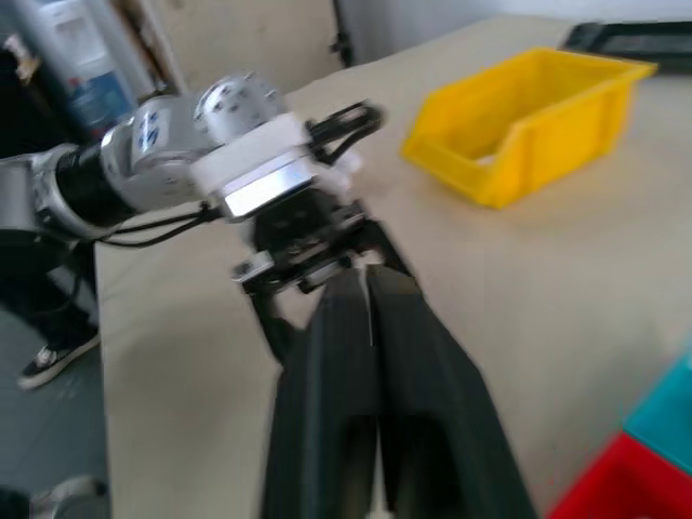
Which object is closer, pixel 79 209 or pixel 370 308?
pixel 370 308

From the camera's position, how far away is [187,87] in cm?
99.6

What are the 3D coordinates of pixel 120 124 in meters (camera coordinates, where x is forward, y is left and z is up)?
(0.280, 0.145, 0.090)

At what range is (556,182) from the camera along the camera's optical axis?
38.9cm

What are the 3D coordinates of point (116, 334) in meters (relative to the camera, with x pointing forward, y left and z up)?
(0.352, 0.186, -0.062)

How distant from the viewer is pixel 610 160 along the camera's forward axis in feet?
1.310

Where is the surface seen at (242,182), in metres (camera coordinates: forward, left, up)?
(0.204, 0.046, 0.037)

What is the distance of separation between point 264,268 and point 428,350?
0.155 meters

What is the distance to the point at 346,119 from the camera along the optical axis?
230 millimetres

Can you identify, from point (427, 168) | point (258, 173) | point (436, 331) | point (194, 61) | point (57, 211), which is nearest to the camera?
point (436, 331)

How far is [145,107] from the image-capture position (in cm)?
27.2

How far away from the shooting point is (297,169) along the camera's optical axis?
0.205m

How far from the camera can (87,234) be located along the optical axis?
310 mm

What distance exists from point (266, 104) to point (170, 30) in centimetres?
84.5

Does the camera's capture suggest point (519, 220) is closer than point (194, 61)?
Yes

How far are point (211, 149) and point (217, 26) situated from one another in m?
0.863

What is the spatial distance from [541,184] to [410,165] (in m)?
0.137

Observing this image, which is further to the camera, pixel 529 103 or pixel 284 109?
pixel 529 103

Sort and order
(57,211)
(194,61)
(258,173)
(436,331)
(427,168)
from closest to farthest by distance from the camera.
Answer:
(436,331)
(258,173)
(57,211)
(427,168)
(194,61)

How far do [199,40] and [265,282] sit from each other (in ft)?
3.058

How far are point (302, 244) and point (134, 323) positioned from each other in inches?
8.73

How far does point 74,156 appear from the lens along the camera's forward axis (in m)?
0.288

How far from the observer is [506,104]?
444mm
